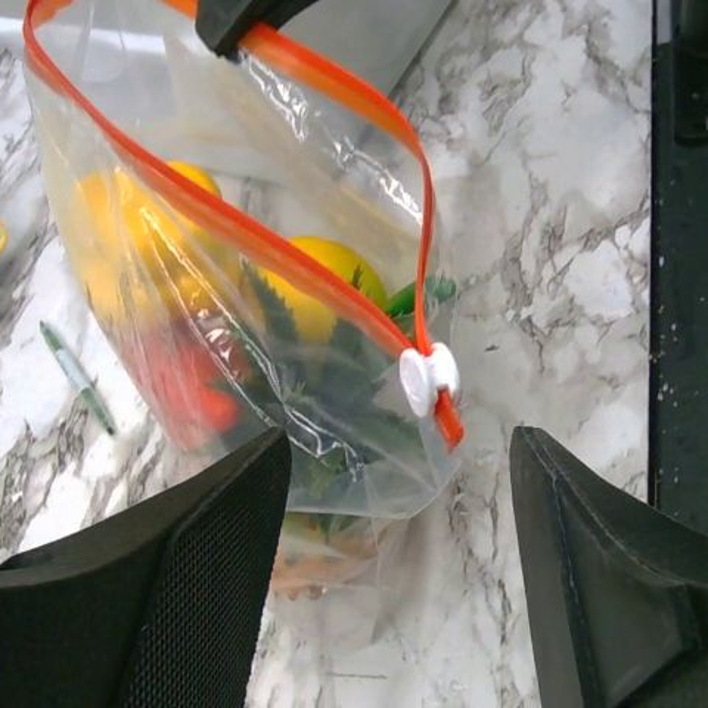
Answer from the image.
fingertips—the red-orange zipper distance (millimetres)? Reply in plain English. -> The Euclidean distance from the gripper fingertips to the red-orange zipper is 150 millimeters.
